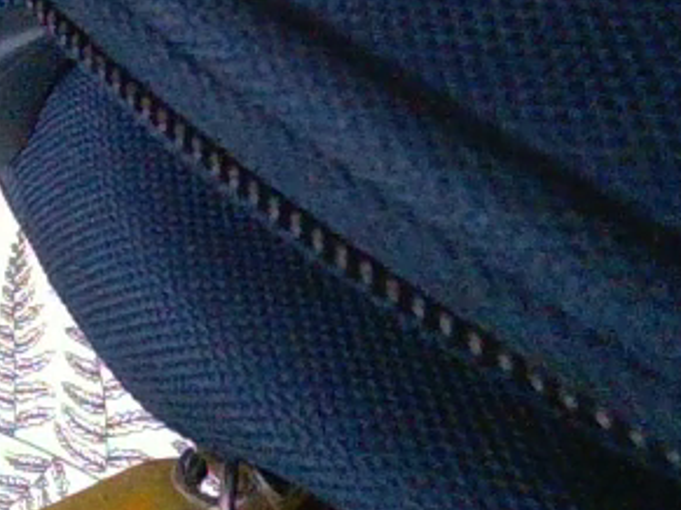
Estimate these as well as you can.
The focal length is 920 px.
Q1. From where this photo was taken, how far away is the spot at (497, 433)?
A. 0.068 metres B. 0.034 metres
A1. A.

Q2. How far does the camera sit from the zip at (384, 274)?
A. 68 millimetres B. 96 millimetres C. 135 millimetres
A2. A.

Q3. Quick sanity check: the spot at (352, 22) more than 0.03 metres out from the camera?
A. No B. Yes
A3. B.

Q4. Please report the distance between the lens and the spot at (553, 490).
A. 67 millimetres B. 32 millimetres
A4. A.

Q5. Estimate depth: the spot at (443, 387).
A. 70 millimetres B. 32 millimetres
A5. A.

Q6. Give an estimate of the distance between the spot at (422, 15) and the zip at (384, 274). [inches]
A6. 0.7 inches.

